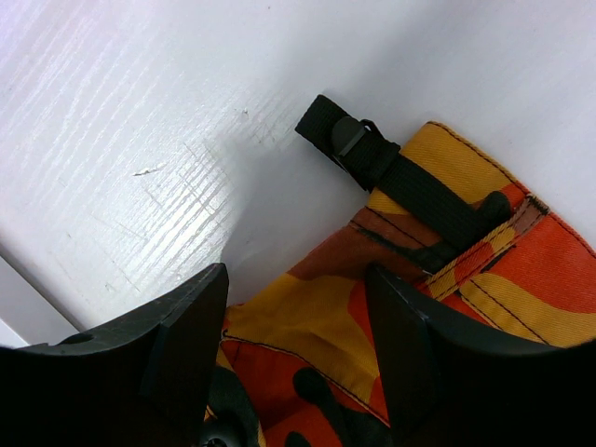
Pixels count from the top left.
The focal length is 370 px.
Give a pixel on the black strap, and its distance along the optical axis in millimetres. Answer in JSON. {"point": [391, 168], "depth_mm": 127}
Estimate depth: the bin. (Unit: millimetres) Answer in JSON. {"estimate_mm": null}
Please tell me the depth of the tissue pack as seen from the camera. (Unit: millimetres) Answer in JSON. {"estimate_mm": null}
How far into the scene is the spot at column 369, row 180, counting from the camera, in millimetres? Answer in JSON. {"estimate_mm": 129}
